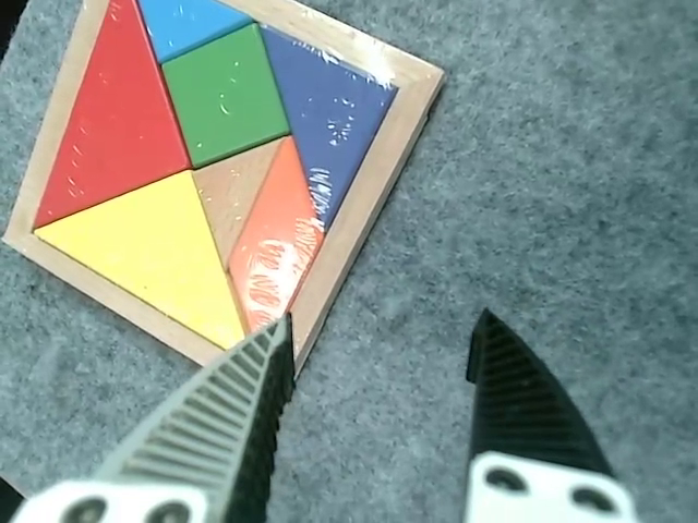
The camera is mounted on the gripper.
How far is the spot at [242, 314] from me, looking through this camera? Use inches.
6.3 in from the camera.
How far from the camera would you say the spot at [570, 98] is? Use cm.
13.8 cm from the camera.
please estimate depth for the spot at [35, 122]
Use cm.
Roughly 17.7 cm from the viewpoint.
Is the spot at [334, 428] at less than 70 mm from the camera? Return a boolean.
false
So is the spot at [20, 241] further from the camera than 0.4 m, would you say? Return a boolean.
false
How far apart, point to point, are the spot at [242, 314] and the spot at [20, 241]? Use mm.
Straight line: 87 mm.
